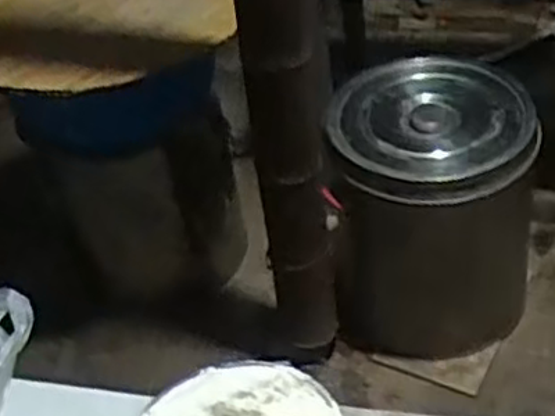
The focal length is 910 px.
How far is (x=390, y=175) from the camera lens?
1500 millimetres

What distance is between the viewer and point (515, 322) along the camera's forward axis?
186.6 cm

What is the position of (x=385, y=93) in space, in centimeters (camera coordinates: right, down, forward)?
(20.0, -21.3, 167.1)

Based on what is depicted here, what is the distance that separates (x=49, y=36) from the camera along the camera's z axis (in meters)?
1.52

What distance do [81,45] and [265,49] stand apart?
0.35 meters

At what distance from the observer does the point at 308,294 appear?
181.8 cm

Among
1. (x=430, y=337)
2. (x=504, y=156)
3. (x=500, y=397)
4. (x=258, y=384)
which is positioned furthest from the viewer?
(x=430, y=337)

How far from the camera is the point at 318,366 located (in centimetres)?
184.9

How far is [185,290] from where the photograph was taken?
6.079 ft

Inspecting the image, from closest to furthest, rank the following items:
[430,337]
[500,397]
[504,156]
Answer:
[504,156]
[500,397]
[430,337]

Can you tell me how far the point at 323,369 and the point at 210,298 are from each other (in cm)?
27.2

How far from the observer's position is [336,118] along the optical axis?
1646 millimetres

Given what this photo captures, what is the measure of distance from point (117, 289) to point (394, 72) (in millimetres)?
694

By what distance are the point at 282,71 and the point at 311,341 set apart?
71.5cm

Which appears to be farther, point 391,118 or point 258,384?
point 391,118

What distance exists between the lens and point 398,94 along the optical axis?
1665mm

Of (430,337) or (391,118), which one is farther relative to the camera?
(430,337)

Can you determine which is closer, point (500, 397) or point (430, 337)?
point (500, 397)

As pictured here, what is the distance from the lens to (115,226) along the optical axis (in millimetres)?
1803

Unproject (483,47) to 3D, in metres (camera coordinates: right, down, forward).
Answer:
(0.639, -0.498, 2.767)

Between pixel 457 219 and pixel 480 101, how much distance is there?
254 millimetres

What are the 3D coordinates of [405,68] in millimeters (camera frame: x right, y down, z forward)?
(243, -264, 1695)

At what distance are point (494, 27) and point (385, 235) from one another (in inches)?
45.82
